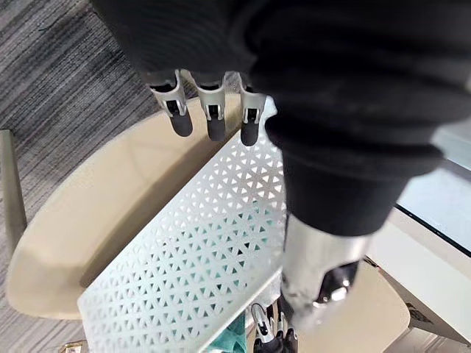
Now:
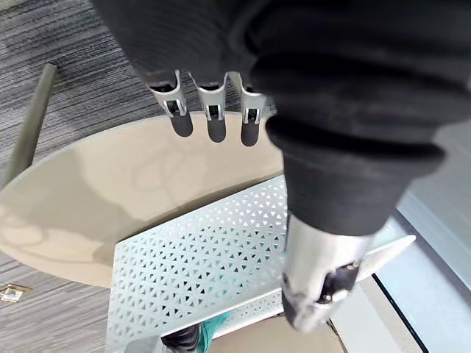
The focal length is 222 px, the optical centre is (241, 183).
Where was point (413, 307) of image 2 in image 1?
[430, 211]
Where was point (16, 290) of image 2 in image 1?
[75, 346]
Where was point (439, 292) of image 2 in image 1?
[450, 188]
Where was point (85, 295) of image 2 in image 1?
hidden
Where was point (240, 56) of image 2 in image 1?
on the gripper
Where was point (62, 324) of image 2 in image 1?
out of view
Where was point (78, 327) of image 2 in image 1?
out of view
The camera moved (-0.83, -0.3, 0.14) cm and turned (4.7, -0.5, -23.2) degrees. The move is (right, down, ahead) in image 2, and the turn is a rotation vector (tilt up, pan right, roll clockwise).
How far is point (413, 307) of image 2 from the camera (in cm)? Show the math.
Same point in image 1: (430, 211)
Lens distortion: small
With the camera's turn undone = (430, 211) rotated by (-4.7, 0.5, 23.2) degrees = (408, 305)
Shift in x = 408 - 413 = -5 px, too small to triangulate
Estimated depth ≈ 37.9 cm
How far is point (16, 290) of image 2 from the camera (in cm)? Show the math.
Same point in image 1: (75, 346)
Lens distortion: small
With the camera's turn undone = (75, 346) rotated by (-4.7, 0.5, 23.2) degrees = (13, 290)
Shift in x = 13 - 16 = -3 px, too small to triangulate
Estimated depth ≈ 93.2 cm
